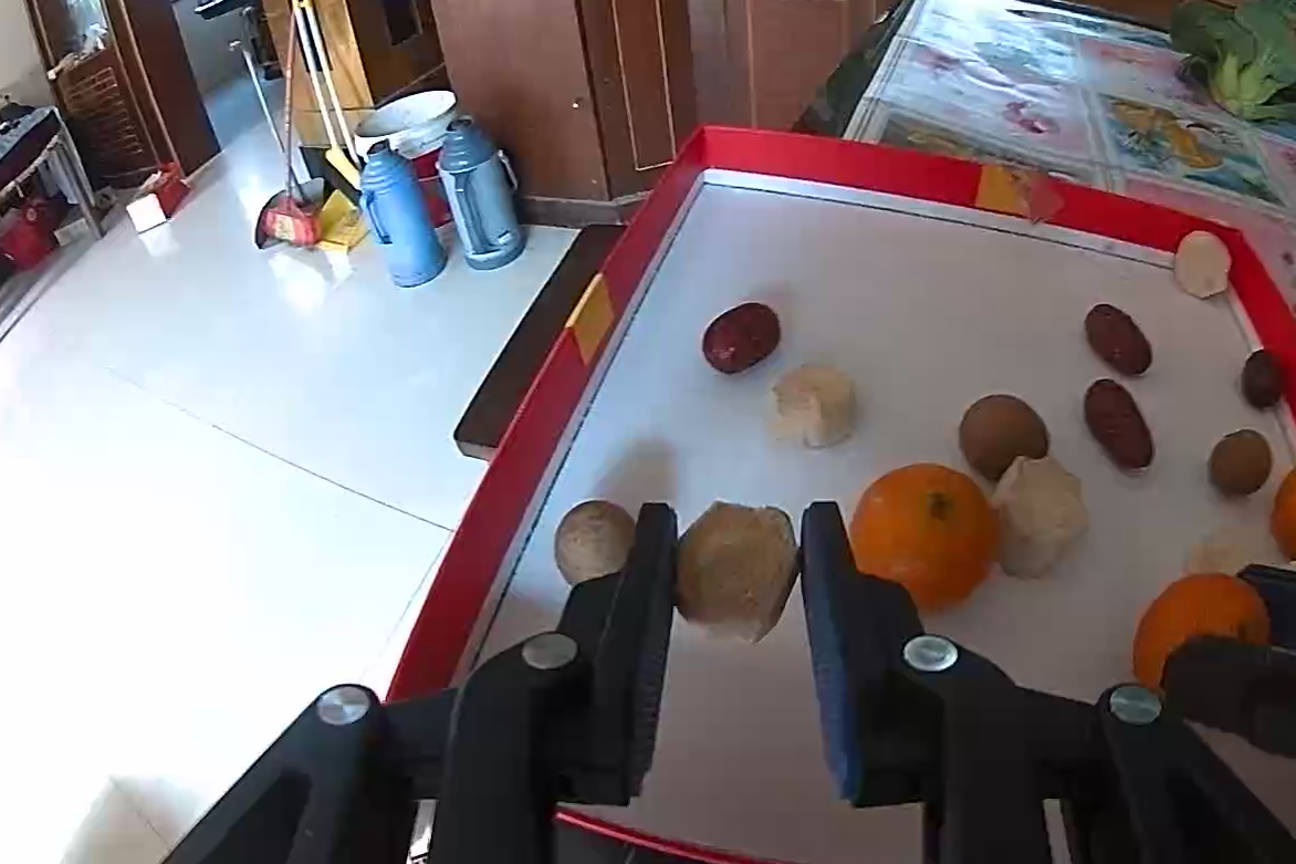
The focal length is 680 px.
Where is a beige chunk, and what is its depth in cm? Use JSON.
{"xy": [738, 552], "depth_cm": 11.0}
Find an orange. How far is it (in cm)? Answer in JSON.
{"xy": [921, 522], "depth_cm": 14.0}
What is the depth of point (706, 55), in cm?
144.3
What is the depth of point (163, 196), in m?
2.110
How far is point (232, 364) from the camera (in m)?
1.407
